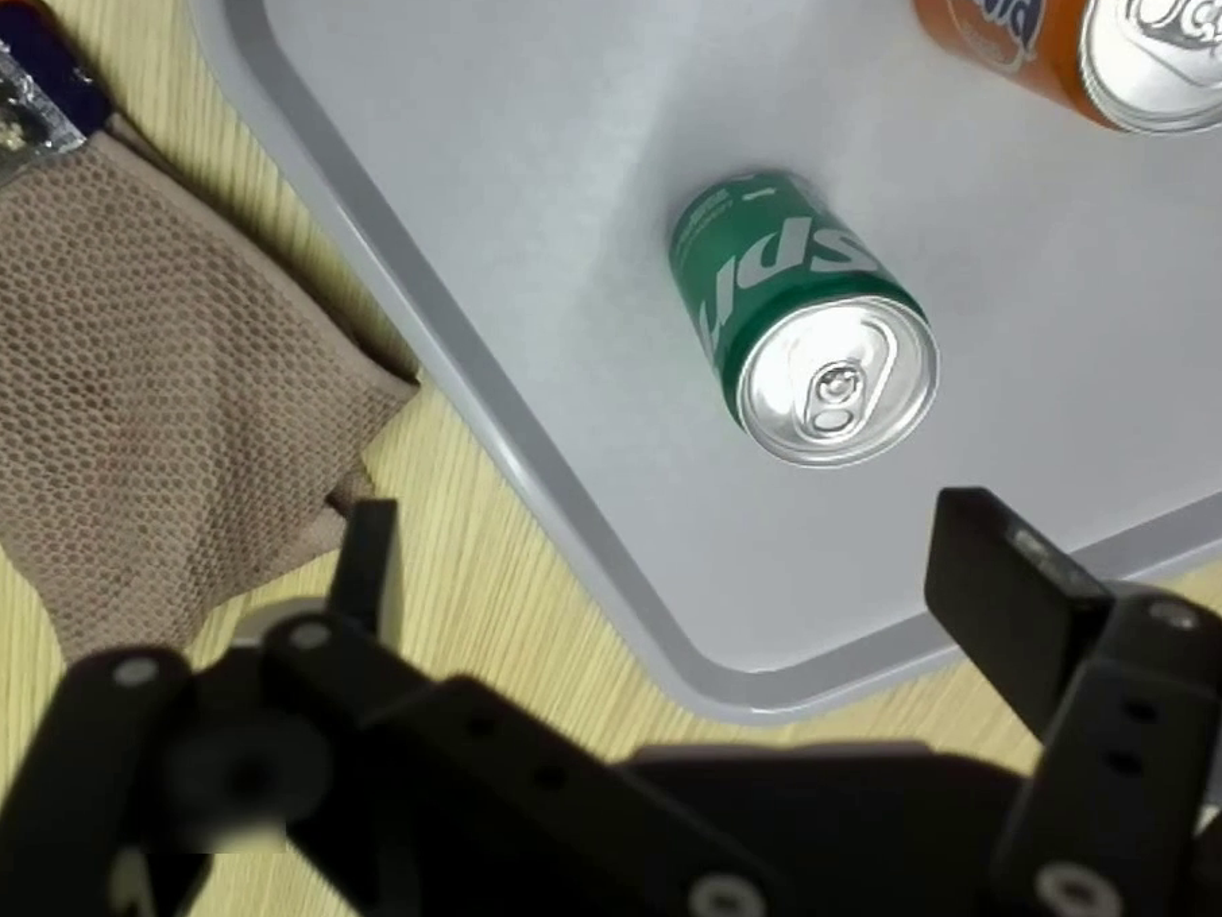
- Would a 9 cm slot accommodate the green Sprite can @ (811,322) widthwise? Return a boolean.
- true
